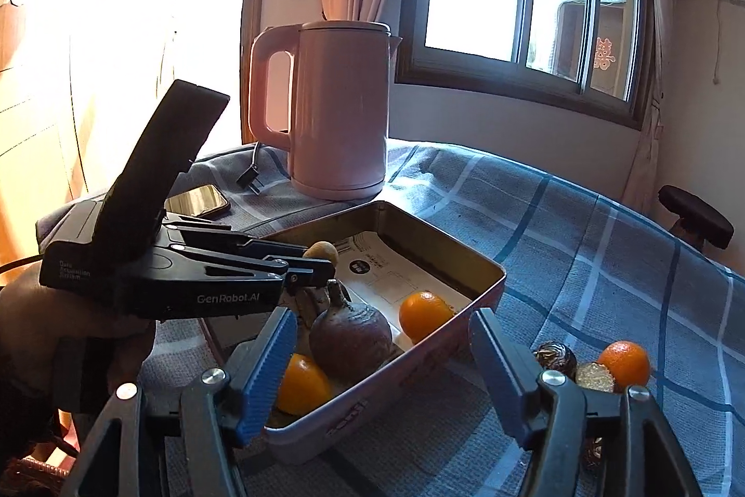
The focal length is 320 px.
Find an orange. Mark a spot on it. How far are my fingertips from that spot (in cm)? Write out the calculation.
Where the fingertips would meet: at (383, 317), depth ≈ 12.9 cm
Orange: at (422, 313), depth ≈ 20.9 cm
Ahead = object depth − fingertip depth = 20.9 − 12.9 = 8.0 cm
Right of the fingertips ≈ 2.7 cm
Down from the fingertips ≈ 2.0 cm
Straight-line distance = √(ahead² + right² + down²) = √(8.0² + 2.7² + 2.0²) = 8.7 cm
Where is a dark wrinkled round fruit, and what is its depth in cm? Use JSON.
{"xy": [350, 339], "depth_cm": 17.4}
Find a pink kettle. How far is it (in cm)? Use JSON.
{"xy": [335, 141], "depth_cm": 38.5}
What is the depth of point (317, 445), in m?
0.134
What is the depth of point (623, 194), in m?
1.847
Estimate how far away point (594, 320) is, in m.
0.240
